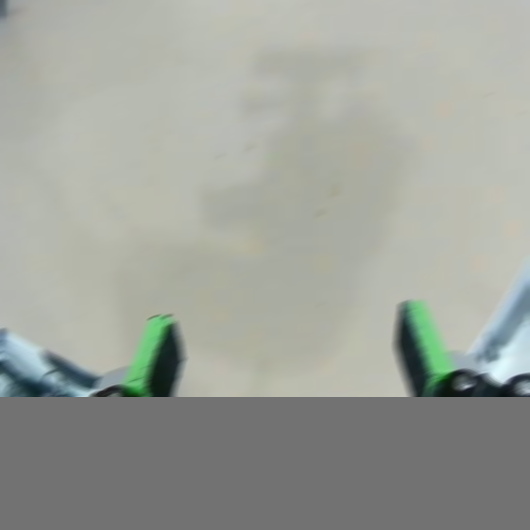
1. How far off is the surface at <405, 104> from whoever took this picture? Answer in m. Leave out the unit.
0.303
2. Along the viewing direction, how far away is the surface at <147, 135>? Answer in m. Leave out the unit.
0.311
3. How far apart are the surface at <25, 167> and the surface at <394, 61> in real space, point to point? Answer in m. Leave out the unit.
0.340
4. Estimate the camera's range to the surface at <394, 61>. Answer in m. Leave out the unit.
0.294
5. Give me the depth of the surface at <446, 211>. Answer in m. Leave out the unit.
0.328
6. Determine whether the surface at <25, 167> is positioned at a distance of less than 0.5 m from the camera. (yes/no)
Yes
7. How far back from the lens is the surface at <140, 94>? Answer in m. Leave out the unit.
0.302
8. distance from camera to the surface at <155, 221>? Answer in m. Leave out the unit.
0.331
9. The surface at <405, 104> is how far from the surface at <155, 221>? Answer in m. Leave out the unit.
0.235
